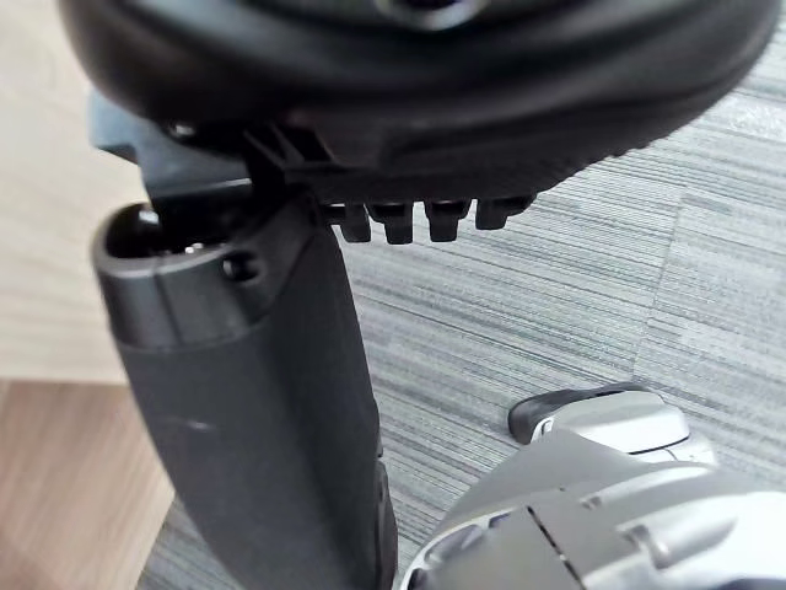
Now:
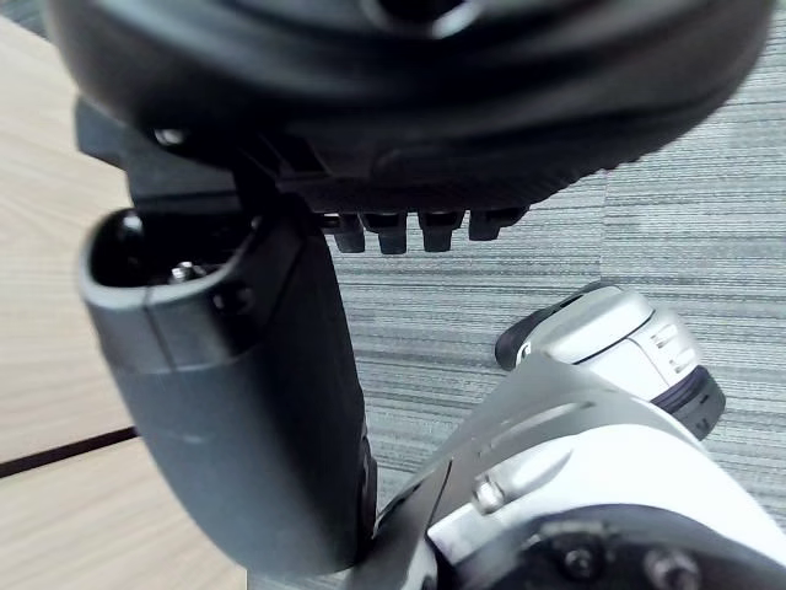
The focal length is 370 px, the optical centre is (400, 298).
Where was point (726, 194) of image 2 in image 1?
[764, 334]
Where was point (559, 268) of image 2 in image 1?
[593, 353]
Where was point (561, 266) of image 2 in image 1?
[596, 351]
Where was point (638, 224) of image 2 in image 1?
[679, 335]
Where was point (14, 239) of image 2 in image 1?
[73, 115]
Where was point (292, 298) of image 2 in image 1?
on the gripper
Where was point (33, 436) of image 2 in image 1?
out of view
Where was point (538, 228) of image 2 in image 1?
[582, 307]
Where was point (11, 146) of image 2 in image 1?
hidden
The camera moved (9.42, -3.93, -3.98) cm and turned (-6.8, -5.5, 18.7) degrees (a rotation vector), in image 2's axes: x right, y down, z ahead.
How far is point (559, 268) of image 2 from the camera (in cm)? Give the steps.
Same point in image 1: (593, 353)
Lens distortion: small
With the camera's turn undone = (593, 353) rotated by (6.8, 5.5, -18.7) degrees = (641, 237)
Parallax in x = 641 − 559 = 82 px
Pixels from centre = 641 − 400 = 241 px
Depth = (focal length × move right − pixels from centre × move ahead) / parallax = (370 × 9.42 − 241 × (-3.98)) / 82 = (3485.4 − (-959.18)) / 82 = 4444.58 / 82 = 54.2 cm
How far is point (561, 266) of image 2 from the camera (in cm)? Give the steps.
Same point in image 1: (596, 351)
Lens distortion: small
With the camera's turn undone = (596, 351) rotated by (6.8, 5.5, -18.7) degrees = (644, 234)
Parallax in x = 644 − 561 = 83 px
Pixels from centre = 644 − 400 = 244 px
Depth = (focal length × move right − pixels from centre × move ahead) / parallax = (370 × 9.42 − 244 × (-3.98)) / 83 = (3485.4 − (-971.12)) / 83 = 4456.52 / 83 = 53.7 cm
